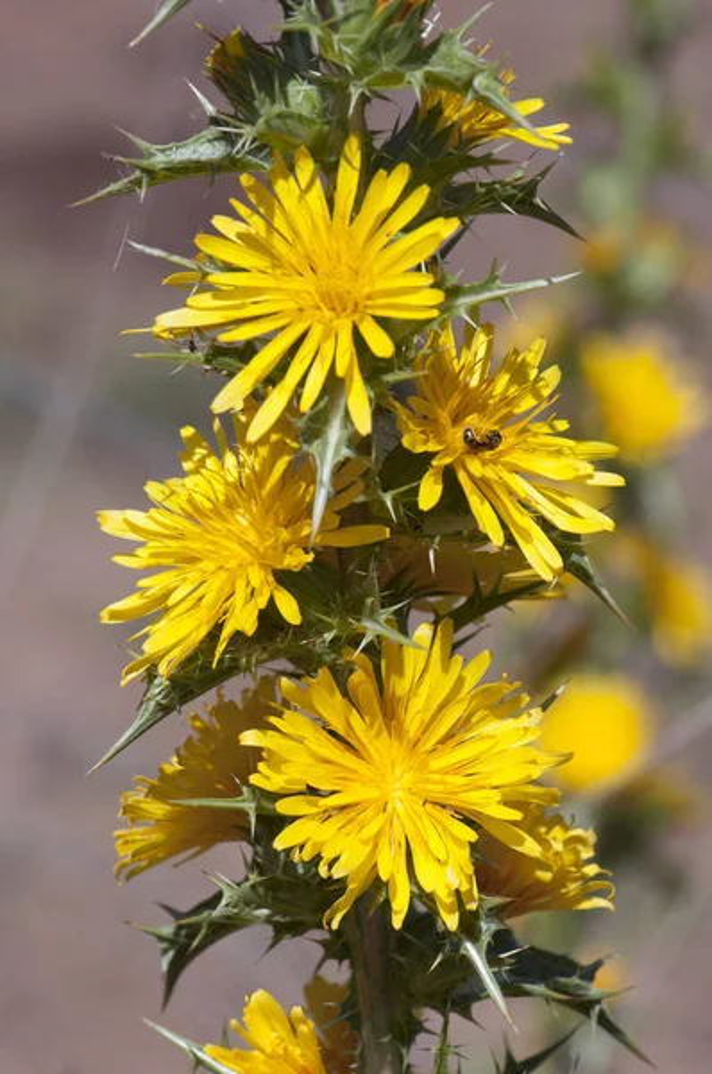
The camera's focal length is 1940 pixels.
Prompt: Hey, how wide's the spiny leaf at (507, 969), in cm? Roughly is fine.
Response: About 1 cm across.

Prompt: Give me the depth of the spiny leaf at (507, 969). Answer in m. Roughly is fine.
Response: Somewhere near 0.23 m.

